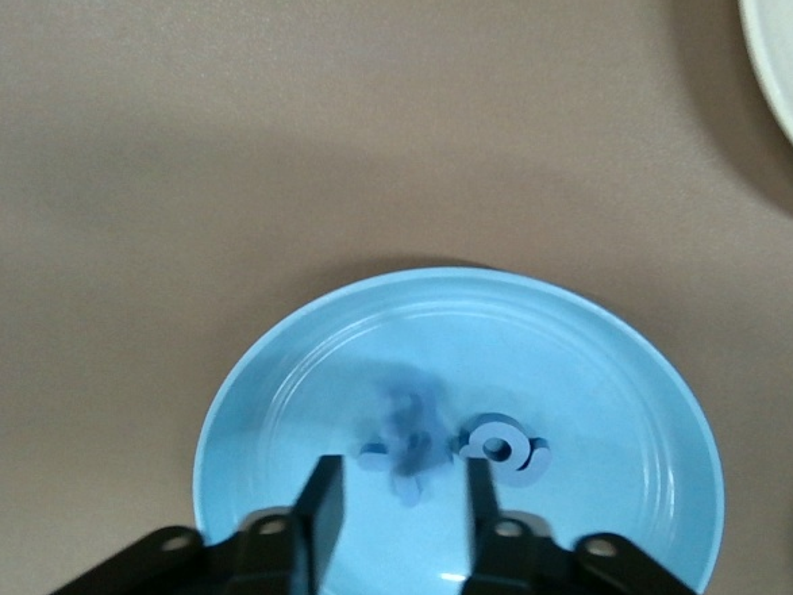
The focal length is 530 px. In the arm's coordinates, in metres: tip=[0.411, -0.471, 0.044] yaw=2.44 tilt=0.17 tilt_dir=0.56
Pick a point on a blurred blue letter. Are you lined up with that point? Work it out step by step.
Blurred blue letter: pixel (405, 441)
Spot straight below the gripper: (415, 435)
Error right in the image ~ -0.004 m
Error up in the image ~ -0.003 m
Image right, in the arm's axes = (cos(yaw), sin(yaw)) = (cos(2.44), sin(2.44)) = (-0.764, 0.645)
Image up, in the arm's axes = (-sin(yaw), cos(yaw)) = (-0.645, -0.764)
Move = error right * image right + error up * image up = -0.004 * (-0.764, 0.645) + (-0.003) * (-0.645, -0.764) = (0.005, 0.000) m
Target = tip + move = (0.411, -0.471) + (0.005, 0.000) = (0.416, -0.471) m
Length of the move = sqrt(0.005**2 + 0.000**2) = 0.005 m
Lined up (within 0.02 m)? 0.005 < 0.02, so yes
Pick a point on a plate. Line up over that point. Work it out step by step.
Plate: pixel (297, 379)
Spot straight below the gripper: (415, 435)
Error right in the image ~ -0.044 m
Error up in the image ~ 0.024 m
Image right, in the arm's axes = (cos(yaw), sin(yaw)) = (cos(2.44), sin(2.44)) = (-0.764, 0.645)
Image up, in the arm's axes = (-sin(yaw), cos(yaw)) = (-0.645, -0.764)
Move = error right * image right + error up * image up = -0.044 * (-0.764, 0.645) + 0.024 * (-0.645, -0.764) = (0.018, -0.047) m
Target = tip + move = (0.411, -0.471) + (0.018, -0.047) = (0.429, -0.518) m
Length of the move = sqrt(0.018**2 + (-0.047)**2) = 0.050 m
Lined up already (within 0.02 m)? 0.050 >= 0.02, so no
